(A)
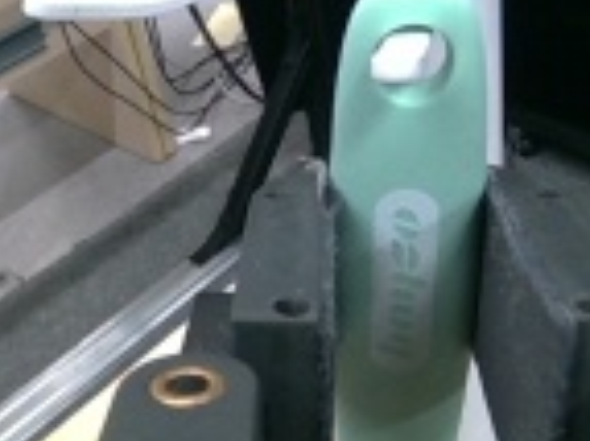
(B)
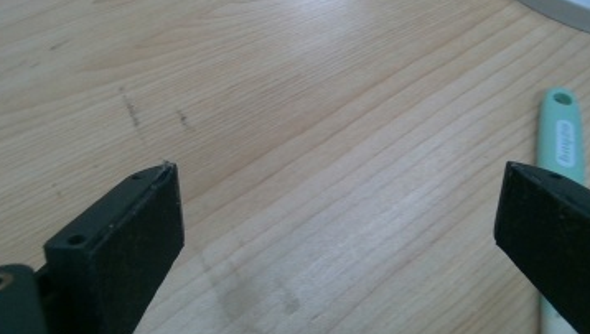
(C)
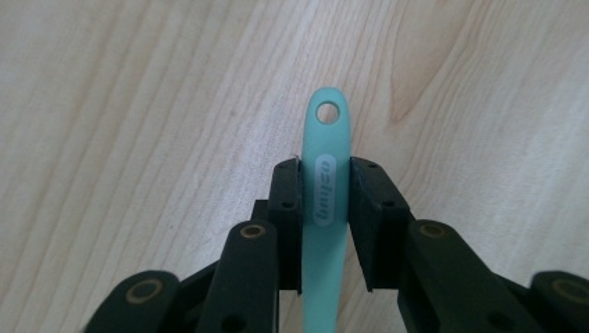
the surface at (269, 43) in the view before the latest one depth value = 20 centimeters
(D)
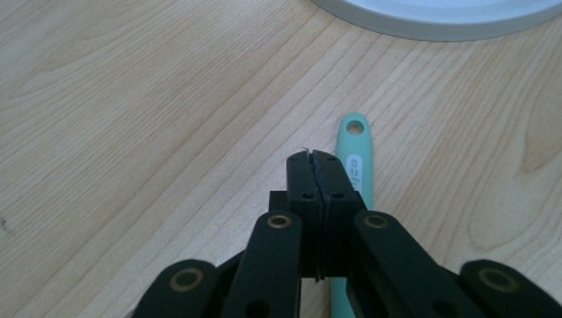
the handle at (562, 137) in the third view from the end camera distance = 15 centimeters
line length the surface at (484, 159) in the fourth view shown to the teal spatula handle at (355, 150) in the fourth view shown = 6 centimeters
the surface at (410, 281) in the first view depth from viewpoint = 11 centimeters
